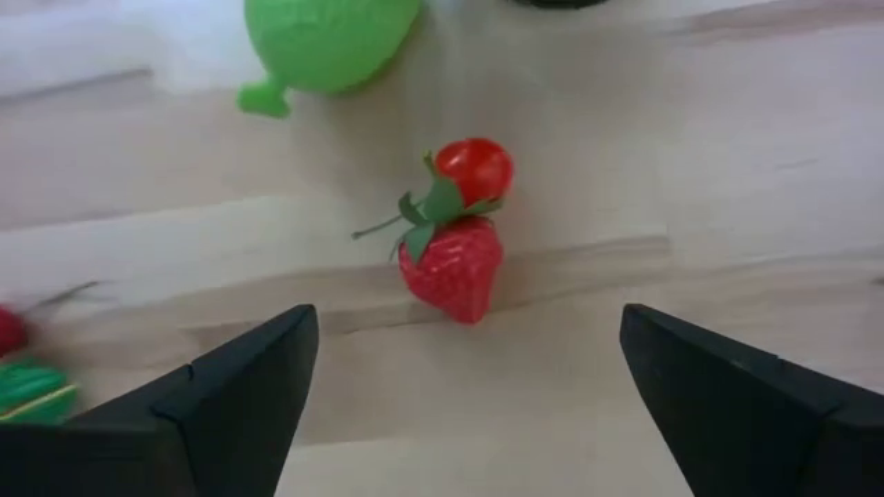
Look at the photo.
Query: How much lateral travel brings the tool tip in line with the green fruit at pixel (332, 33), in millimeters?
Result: Roughly 41 mm left.
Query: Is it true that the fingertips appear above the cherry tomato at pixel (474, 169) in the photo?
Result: No.
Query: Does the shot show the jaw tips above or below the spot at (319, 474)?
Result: The jaw tips appear above the spot at (319, 474) in the shot.
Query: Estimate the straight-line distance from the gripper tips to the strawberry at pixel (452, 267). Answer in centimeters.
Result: I'd put it at 2.4 cm.
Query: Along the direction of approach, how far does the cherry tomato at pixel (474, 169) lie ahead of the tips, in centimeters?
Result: 4.1 cm ahead.
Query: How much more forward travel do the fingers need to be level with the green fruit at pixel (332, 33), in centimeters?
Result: 4.5 cm ahead.
